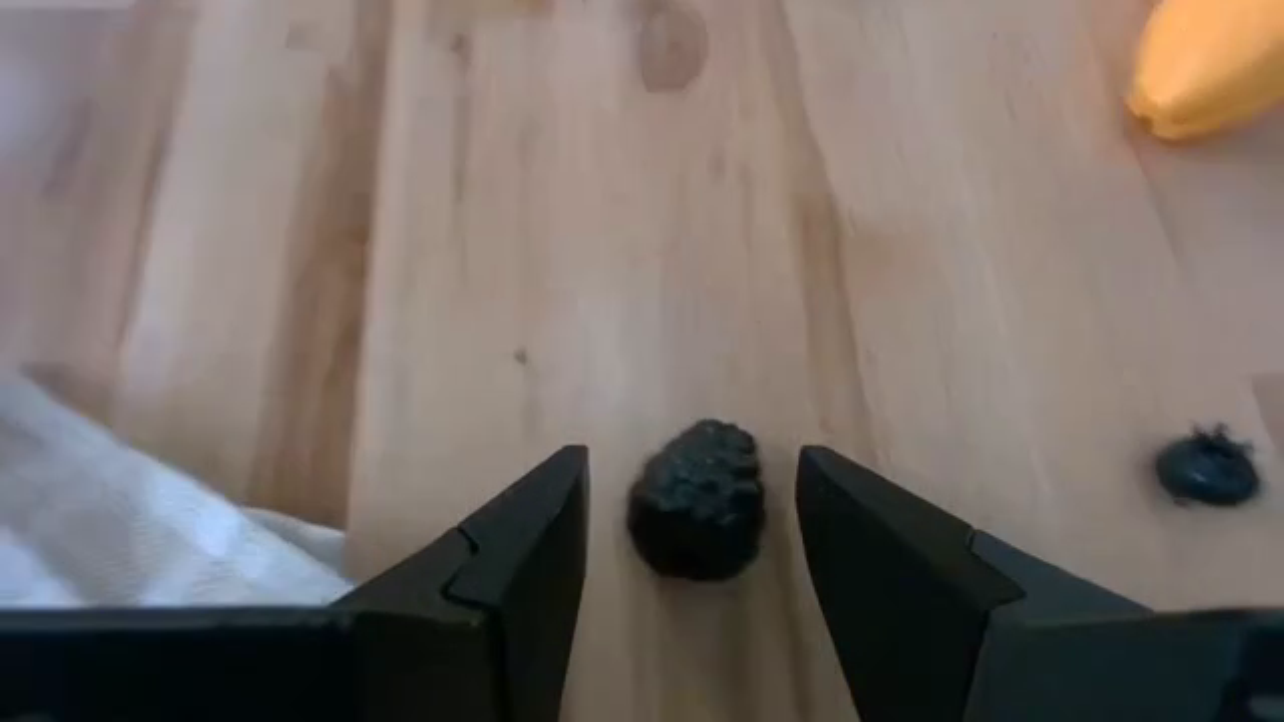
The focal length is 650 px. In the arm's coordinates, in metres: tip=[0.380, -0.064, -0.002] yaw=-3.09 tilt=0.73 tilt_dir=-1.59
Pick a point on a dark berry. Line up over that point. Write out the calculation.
Dark berry: at (699, 500)
Where the gripper would land: (705, 480)
Offset right in the image ≈ -0.002 m
Offset up in the image ≈ -0.004 m
Image right, in the arm's axes = (cos(yaw), sin(yaw)) = (cos(-3.09), sin(-3.09)) = (-0.999, -0.052)
Image up, in the arm's axes = (-sin(yaw), cos(yaw)) = (0.052, -0.999)
Move = offset right · image right + offset up · image up = -0.002 · (-0.999, -0.052) + (-0.004) · (0.052, -0.999) = (0.002, 0.004) m
Goal = tip + move = (0.380, -0.064) + (0.002, 0.004) = (0.382, -0.060) m
Length of the move = √(0.002² + 0.004²) = 0.004 m
Lined up before the move (within 0.02 m)? 0.004 < 0.02, so yes
